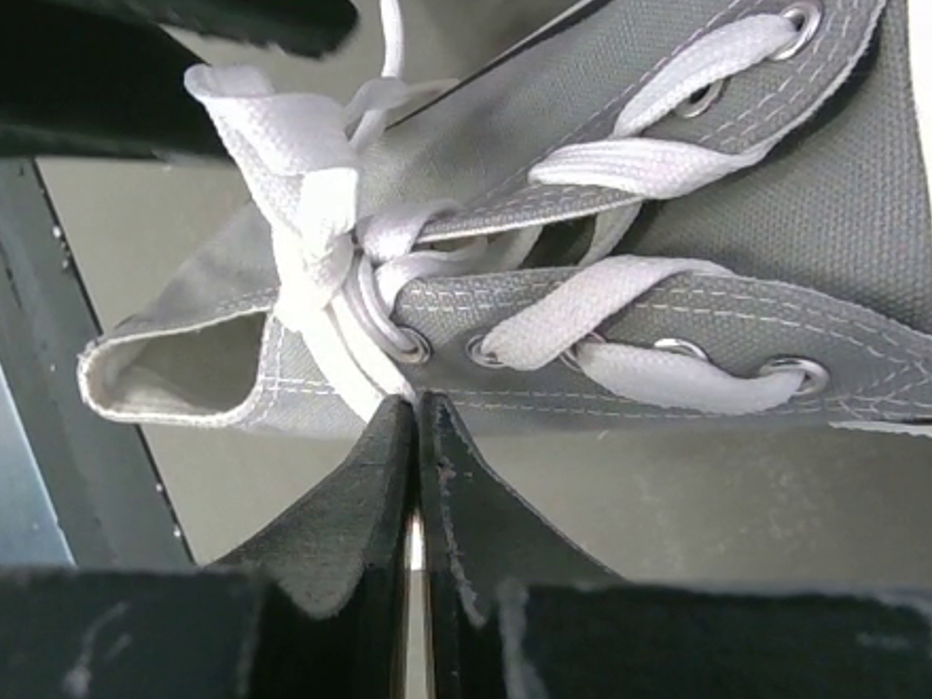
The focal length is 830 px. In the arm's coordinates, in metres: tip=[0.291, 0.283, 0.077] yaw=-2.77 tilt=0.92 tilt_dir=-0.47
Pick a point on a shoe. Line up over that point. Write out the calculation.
Shoe: pixel (789, 183)
Where the gripper would land: (597, 339)
Gap right in the image ≈ 0.054 m
Gap up in the image ≈ 0.043 m
Image right, in the arm's axes = (cos(yaw), sin(yaw)) = (cos(-2.77), sin(-2.77)) = (-0.932, -0.363)
Image up, in the arm's axes = (-sin(yaw), cos(yaw)) = (0.363, -0.932)
Move = gap right · image right + gap up · image up = 0.054 · (-0.932, -0.363) + 0.043 · (0.363, -0.932) = (-0.035, -0.060) m
Goal = tip + move = (0.291, 0.283) + (-0.035, -0.060) = (0.256, 0.223) m
Distance to move = √((-0.035)² + (-0.060)²) = 0.069 m
Lined up to begin with (within 0.02 m)? 0.069 ≥ 0.02, so no
